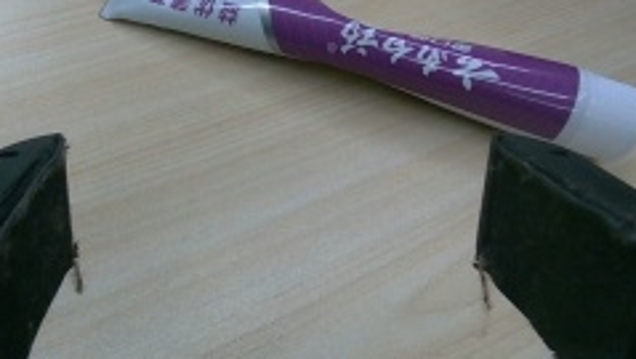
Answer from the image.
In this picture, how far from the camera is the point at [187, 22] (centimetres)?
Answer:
Around 20.9 cm.
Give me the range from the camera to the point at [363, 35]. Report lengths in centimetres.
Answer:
Around 20.2 cm.
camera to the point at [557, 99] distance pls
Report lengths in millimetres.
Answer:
Around 201 mm.
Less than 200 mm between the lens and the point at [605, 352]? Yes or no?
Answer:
Yes.
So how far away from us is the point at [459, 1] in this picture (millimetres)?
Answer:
Around 277 mm.
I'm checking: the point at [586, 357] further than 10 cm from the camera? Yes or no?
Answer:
No.
